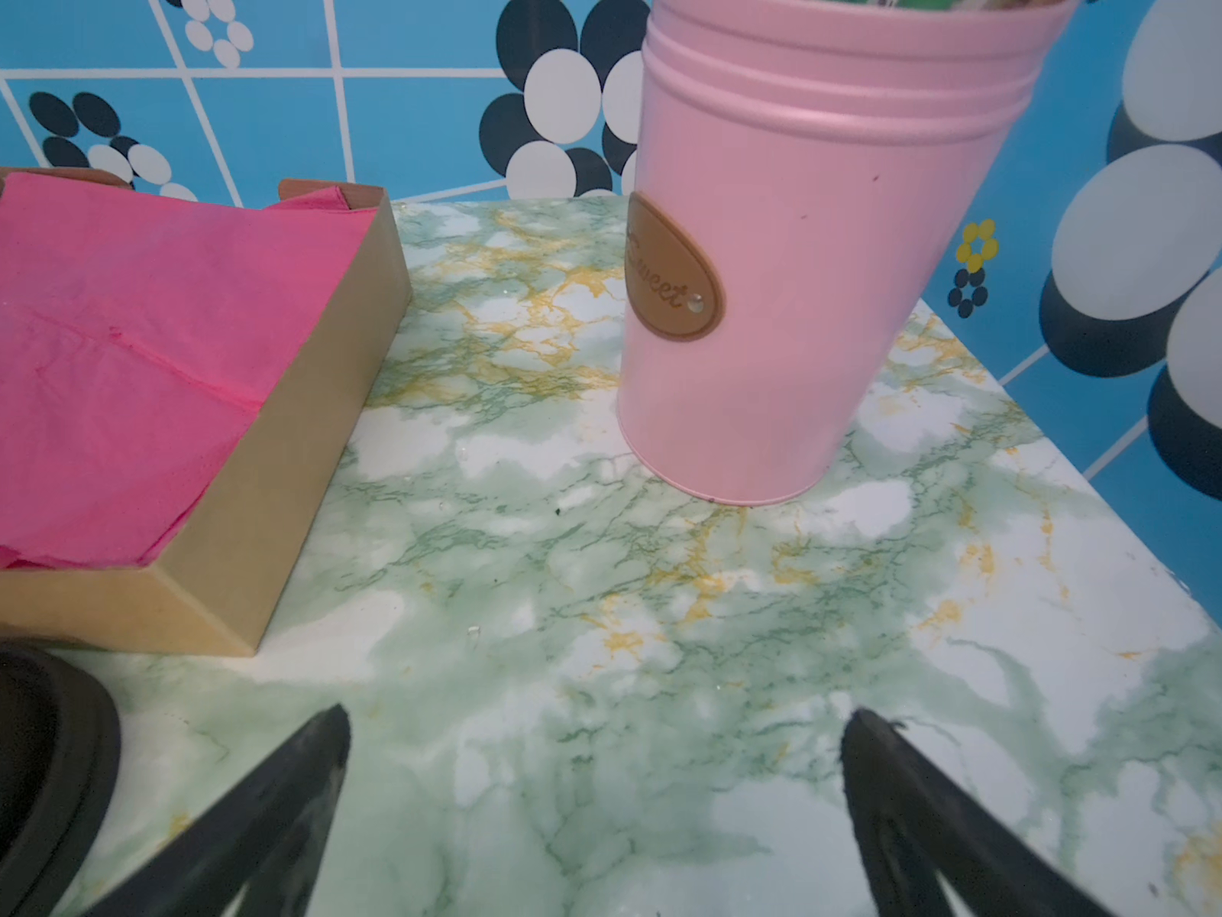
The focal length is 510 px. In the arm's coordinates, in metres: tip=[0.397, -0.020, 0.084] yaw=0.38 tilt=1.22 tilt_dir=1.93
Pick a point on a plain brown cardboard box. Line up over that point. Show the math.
Plain brown cardboard box: at (197, 603)
Where the gripper would land: (571, 819)
Error right in the image ≈ -0.110 m
Error up in the image ≈ 0.042 m
Image right, in the arm's axes = (cos(yaw), sin(yaw)) = (cos(0.38), sin(0.38)) = (0.929, 0.371)
Image up, in the arm's axes = (-sin(yaw), cos(yaw)) = (-0.371, 0.929)
Move = error right × image right + error up × image up = -0.110 × (0.929, 0.371) + 0.042 × (-0.371, 0.929) = (-0.118, -0.002) m
New position = tip + move = (0.397, -0.020) + (-0.118, -0.002) = (0.279, -0.022) m
Length of the move = √((-0.118)² + (-0.002)²) = 0.118 m
Lined up before moving (within 0.02 m)? 0.118 ≥ 0.02, so no
